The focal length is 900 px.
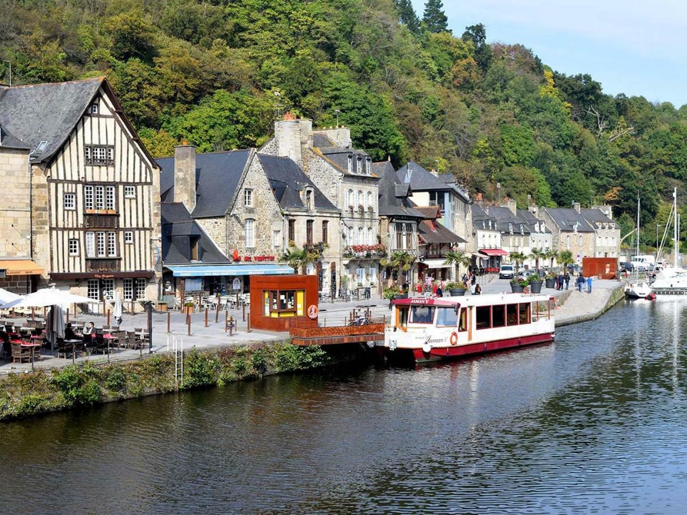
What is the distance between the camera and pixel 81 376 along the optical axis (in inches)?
958

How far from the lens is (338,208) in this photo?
175ft

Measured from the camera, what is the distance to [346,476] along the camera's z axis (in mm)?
19765

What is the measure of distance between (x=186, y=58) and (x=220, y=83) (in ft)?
14.5

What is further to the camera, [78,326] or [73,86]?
[73,86]

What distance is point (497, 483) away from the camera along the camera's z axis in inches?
766

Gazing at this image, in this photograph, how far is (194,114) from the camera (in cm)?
6661

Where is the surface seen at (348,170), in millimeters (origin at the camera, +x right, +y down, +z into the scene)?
(294, -5227, 54312)

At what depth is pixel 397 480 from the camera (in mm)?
19652

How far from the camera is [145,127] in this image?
6749cm

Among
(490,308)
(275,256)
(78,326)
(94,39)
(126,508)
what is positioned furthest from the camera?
(94,39)

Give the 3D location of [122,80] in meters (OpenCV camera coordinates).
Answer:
(-16.47, -13.18, 67.31)

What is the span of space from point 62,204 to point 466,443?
23666mm

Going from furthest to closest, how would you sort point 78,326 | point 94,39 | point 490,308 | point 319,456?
point 94,39 → point 490,308 → point 78,326 → point 319,456

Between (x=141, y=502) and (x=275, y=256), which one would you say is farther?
(x=275, y=256)

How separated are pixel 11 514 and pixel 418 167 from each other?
58396mm

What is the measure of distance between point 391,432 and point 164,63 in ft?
175

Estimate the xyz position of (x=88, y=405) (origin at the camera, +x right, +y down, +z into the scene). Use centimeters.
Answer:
(-694, 404, 2456)

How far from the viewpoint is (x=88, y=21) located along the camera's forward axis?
75.3 meters

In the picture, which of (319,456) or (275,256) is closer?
(319,456)

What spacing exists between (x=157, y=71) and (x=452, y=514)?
58.4 m

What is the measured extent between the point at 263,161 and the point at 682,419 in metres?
30.2

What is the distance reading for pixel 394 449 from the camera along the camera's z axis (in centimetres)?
2207
